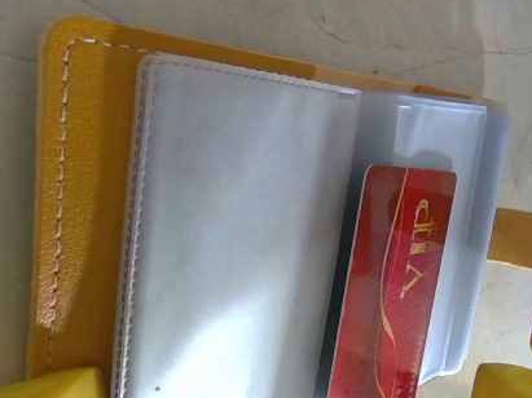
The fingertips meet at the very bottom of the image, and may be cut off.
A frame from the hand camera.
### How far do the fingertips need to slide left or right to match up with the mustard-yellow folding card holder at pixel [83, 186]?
left 3.3 centimetres

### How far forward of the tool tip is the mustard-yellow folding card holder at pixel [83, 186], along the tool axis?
0.6 centimetres

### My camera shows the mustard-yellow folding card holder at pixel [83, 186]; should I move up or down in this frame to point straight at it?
up

